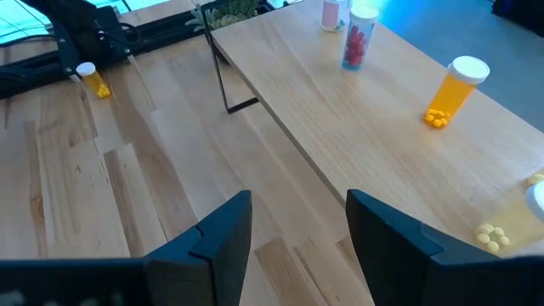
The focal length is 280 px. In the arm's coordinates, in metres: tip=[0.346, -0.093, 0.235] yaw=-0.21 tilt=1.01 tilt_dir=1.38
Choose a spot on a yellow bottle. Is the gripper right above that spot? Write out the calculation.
Yellow bottle: pixel (467, 69)
Going straight down, the gripper lands at: (295, 304)
Offset right in the picture ≈ 0.135 m
Offset up in the picture ≈ 0.127 m
Picture right, in the arm's axes = (cos(yaw), sin(yaw)) = (cos(-0.21), sin(-0.21)) = (0.978, -0.208)
Picture up, in the arm's axes = (-sin(yaw), cos(yaw)) = (0.208, 0.978)
Move = offset right × picture right + offset up × picture up = 0.135 × (0.978, -0.208) + 0.127 × (0.208, 0.978) = (0.158, 0.096) m
Target = tip + move = (0.346, -0.093) + (0.158, 0.096) = (0.504, 0.003) m
Length of the move = √(0.158² + 0.096²) = 0.185 m
Lined up (within 0.02 m)? 0.185 ≥ 0.02, so no
